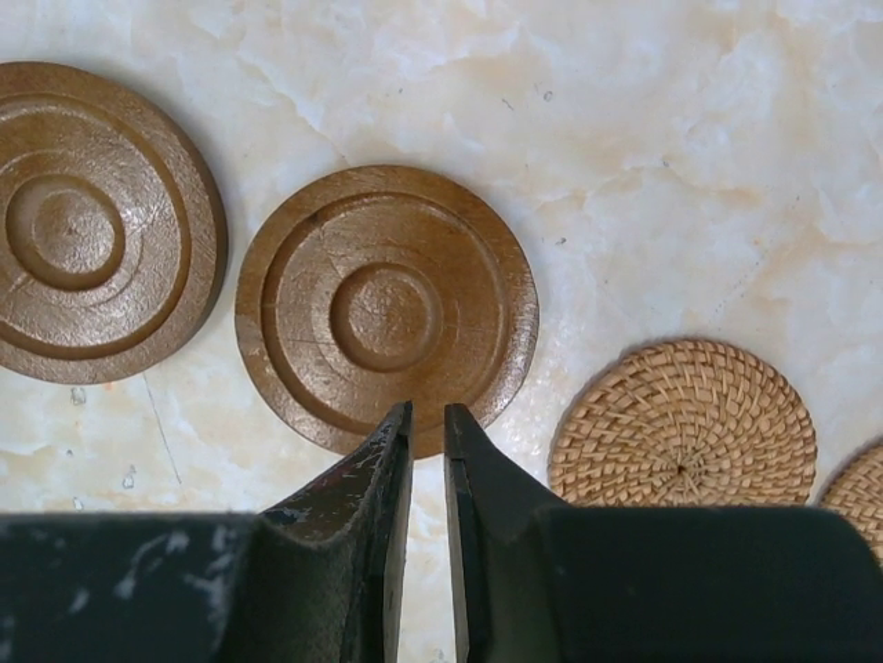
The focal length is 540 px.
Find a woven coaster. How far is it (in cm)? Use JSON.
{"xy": [691, 421], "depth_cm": 21.1}
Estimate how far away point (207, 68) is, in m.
0.18
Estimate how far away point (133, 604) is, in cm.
3.0
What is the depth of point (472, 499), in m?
0.08
